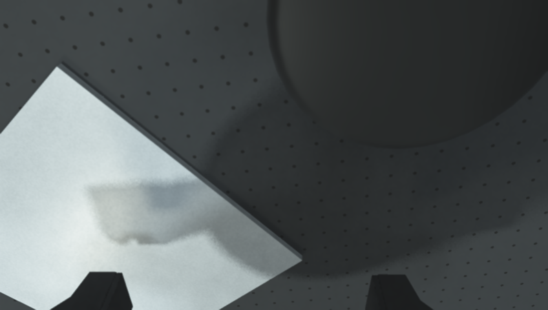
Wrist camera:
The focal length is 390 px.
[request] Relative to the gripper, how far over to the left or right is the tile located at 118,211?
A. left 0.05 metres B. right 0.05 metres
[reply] A. left 0.05 metres
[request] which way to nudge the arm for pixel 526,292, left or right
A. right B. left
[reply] A. right
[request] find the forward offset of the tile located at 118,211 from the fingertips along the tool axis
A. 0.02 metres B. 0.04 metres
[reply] A. 0.02 metres
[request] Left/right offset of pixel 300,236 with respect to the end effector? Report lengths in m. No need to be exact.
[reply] Right 0.02 metres
